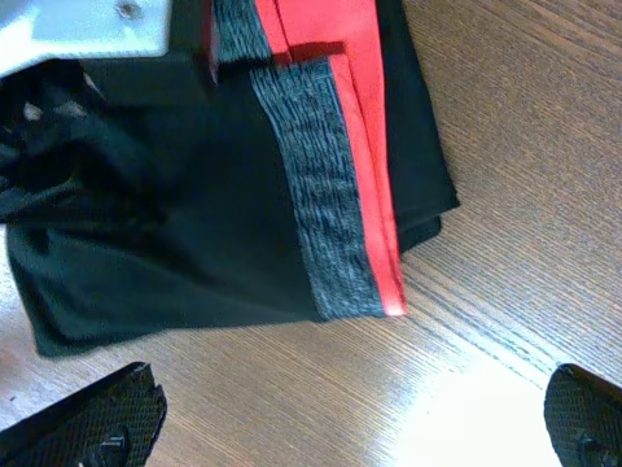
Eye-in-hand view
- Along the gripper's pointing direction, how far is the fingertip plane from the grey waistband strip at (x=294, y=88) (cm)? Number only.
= 14.7
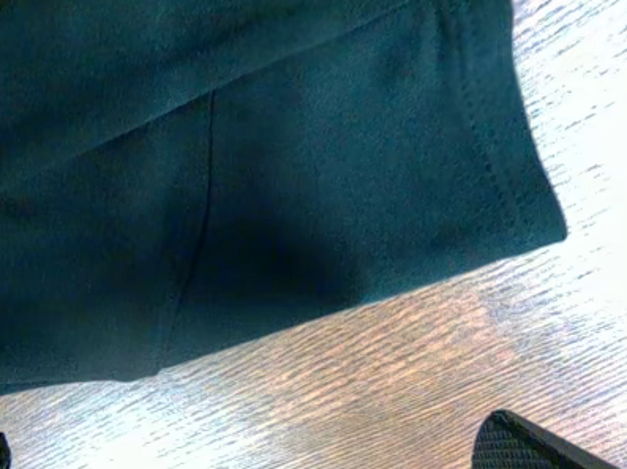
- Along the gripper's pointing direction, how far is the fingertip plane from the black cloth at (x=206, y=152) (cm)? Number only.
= 5.7
